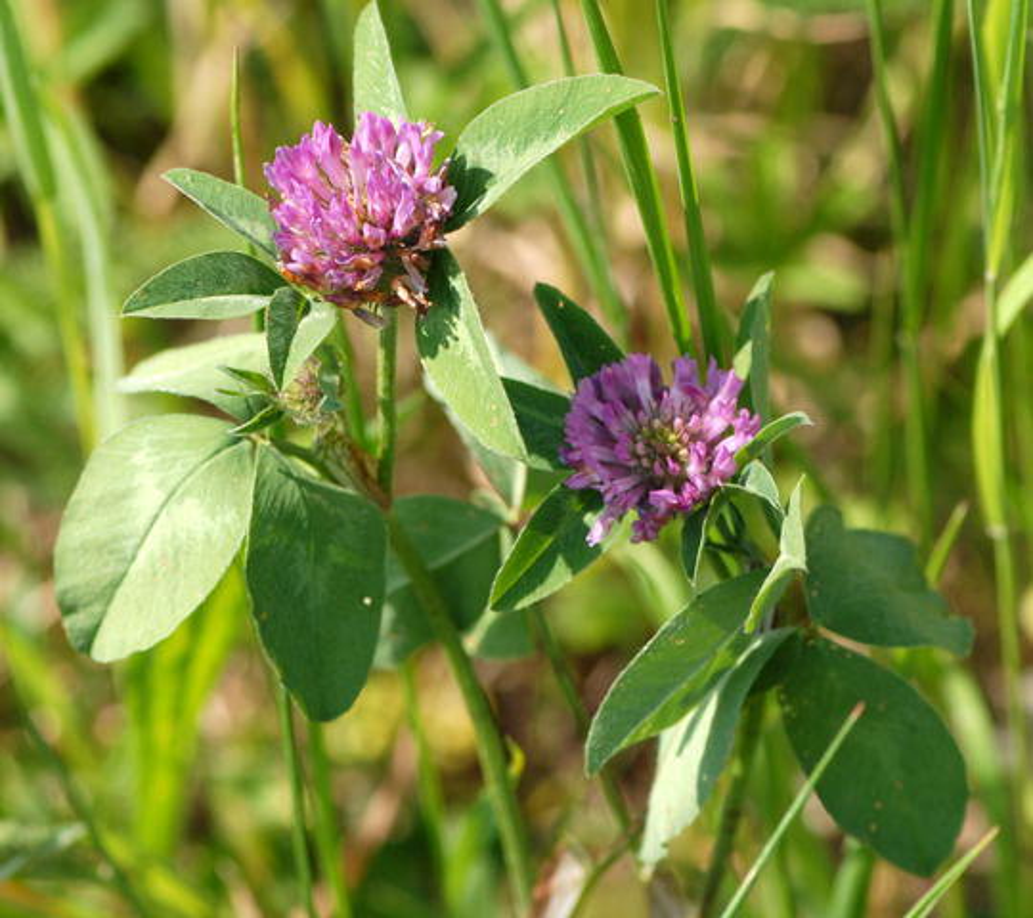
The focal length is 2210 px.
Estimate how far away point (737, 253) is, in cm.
57.9
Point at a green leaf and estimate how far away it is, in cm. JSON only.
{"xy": [316, 584], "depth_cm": 28.7}
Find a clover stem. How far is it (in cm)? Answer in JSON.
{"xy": [446, 630], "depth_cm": 31.0}
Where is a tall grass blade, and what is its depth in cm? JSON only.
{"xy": [92, 261], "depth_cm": 43.2}
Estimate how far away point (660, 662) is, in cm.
27.9
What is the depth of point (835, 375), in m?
0.569
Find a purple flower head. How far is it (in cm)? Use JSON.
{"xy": [360, 211], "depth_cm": 27.4}
